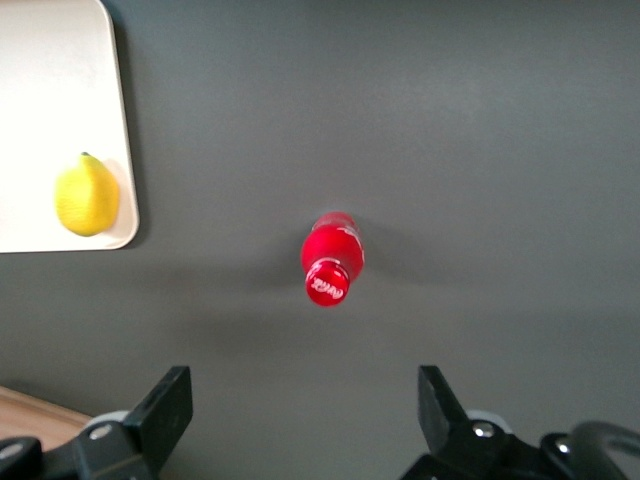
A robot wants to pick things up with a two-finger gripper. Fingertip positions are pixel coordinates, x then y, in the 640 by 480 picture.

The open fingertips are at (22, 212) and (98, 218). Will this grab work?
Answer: No

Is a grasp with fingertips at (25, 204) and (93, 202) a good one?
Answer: No

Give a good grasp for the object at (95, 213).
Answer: [[51, 198], [132, 189]]

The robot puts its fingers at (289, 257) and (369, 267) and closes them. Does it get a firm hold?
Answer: Yes

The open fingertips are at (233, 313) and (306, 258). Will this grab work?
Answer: No

